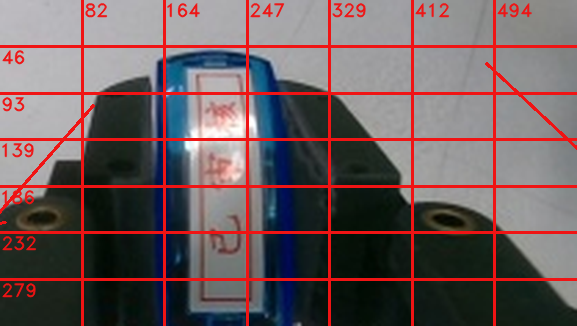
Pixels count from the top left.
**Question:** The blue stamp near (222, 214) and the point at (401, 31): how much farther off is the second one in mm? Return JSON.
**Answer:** {"answer_mm": 258}

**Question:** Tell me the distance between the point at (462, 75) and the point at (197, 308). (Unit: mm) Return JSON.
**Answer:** {"answer_mm": 283}

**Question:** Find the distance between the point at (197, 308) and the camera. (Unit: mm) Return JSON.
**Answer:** {"answer_mm": 93}

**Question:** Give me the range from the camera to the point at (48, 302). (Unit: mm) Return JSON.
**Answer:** {"answer_mm": 60}

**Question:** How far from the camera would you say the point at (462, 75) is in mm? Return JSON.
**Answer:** {"answer_mm": 347}

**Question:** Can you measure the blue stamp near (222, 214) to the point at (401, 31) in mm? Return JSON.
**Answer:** {"answer_mm": 280}

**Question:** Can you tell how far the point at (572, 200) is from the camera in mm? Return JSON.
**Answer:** {"answer_mm": 319}

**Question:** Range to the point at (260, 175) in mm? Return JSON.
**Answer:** {"answer_mm": 98}

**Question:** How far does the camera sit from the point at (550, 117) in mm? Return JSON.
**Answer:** {"answer_mm": 348}

